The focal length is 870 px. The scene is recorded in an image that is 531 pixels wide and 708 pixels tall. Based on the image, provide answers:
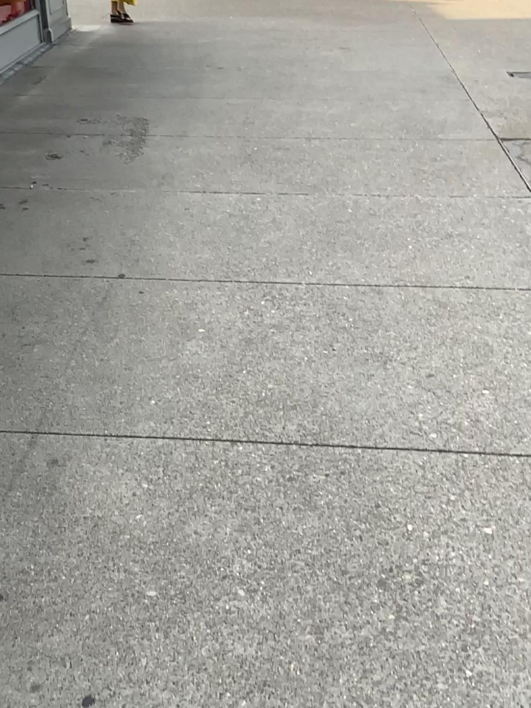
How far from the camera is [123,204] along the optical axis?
14.0 ft

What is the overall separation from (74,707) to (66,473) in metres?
0.76

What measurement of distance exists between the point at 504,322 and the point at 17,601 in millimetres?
1981

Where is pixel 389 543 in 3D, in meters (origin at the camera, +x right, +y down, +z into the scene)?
(0.30, 0.46, 2.15)

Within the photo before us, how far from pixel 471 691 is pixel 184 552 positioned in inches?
28.2

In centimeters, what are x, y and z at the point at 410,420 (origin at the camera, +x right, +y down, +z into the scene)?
(43, 20, 261)

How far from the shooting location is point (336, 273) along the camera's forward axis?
3569mm

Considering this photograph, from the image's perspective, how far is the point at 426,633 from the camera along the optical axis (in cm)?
190

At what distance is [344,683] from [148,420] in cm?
107

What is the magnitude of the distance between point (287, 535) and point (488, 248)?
6.77 feet

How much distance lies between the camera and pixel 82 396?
8.93 ft

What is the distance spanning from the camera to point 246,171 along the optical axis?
472cm

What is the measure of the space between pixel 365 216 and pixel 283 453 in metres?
1.97

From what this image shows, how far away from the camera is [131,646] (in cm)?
186

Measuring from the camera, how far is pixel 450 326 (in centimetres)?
314

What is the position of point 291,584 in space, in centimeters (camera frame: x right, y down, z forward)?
(6, 53, 202)

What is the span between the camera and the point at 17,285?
3451 millimetres

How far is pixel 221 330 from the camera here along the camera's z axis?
10.2 feet
